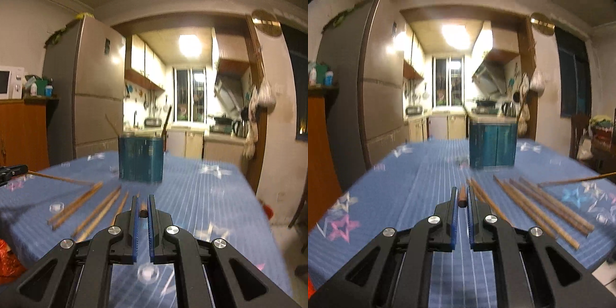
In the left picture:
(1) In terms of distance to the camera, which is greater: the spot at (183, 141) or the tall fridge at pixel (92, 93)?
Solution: The spot at (183, 141).
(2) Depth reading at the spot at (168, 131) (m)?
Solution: About 3.18 m.
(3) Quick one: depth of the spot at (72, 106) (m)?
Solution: About 0.90 m.
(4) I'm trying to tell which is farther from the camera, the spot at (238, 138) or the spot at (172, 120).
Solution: The spot at (172, 120).
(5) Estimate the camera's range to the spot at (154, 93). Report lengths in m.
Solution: About 3.50 m.
